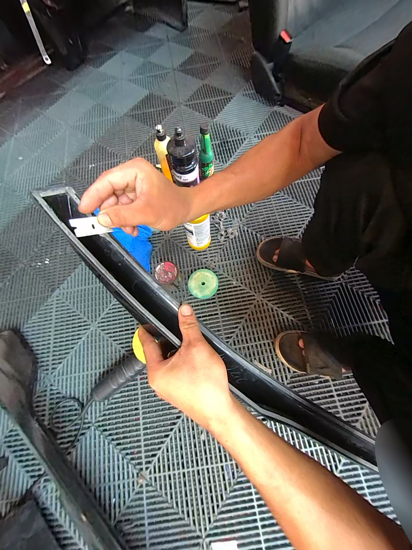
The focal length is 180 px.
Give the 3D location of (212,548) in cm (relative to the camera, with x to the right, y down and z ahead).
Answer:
(1.7, 66.7, 43.9)

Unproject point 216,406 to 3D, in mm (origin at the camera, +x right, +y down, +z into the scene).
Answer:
(10, 131, 179)

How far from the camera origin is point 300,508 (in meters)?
0.163

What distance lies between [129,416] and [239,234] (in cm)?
67.7

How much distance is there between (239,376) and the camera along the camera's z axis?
266 mm

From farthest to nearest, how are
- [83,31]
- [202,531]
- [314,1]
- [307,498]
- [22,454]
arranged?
[83,31] → [314,1] → [22,454] → [202,531] → [307,498]

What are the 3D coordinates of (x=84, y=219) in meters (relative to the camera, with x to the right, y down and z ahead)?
(-0.142, -0.064, 0.210)

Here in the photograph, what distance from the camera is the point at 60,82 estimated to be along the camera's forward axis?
95.3cm

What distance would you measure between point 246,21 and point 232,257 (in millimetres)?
1382

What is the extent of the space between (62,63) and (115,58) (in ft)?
0.912

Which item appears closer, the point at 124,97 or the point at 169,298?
the point at 169,298

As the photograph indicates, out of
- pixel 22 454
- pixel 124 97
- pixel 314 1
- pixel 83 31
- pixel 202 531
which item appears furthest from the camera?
pixel 83 31

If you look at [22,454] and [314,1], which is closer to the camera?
[22,454]

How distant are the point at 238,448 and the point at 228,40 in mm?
1664

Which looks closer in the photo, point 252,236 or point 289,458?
point 289,458

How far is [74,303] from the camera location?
0.625 m

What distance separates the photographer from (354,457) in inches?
10.58

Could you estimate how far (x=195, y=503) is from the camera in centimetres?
47.2

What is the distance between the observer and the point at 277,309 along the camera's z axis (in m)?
0.587

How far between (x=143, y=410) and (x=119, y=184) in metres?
0.604

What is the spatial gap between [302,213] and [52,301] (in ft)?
3.156

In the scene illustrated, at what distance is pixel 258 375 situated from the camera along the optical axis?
0.862ft

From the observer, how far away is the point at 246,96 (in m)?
0.851
